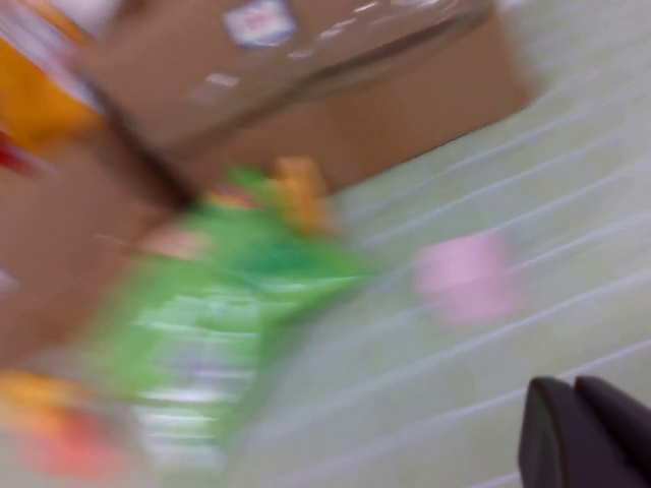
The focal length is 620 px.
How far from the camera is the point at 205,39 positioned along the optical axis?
0.416m

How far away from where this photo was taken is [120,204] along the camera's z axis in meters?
0.475

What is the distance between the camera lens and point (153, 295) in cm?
46.7

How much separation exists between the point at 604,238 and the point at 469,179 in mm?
115

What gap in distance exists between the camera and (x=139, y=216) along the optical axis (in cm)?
48.3

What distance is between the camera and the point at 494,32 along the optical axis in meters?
0.428

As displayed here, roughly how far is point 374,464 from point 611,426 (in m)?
0.259

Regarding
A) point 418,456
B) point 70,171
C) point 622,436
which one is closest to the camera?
point 622,436

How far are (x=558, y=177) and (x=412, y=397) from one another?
0.604 ft

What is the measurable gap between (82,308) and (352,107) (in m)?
0.294

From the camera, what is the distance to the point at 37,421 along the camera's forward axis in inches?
18.04

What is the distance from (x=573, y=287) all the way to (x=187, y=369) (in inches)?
10.25

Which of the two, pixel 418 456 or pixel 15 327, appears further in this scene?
pixel 15 327

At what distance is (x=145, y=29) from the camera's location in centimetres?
41.2

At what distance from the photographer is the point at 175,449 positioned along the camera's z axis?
0.414 metres

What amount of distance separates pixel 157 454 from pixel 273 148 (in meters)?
0.239

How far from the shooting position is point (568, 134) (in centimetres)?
44.5

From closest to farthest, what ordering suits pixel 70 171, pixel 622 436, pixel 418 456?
pixel 622 436 < pixel 418 456 < pixel 70 171

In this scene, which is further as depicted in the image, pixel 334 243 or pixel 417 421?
pixel 334 243

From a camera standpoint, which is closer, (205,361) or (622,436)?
(622,436)

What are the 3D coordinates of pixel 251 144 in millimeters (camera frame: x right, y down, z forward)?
(-56, -87, 479)

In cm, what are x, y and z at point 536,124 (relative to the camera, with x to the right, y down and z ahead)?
(16.0, -10.0, 46.7)

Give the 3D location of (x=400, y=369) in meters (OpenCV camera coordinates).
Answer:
(0.046, 0.067, 0.370)
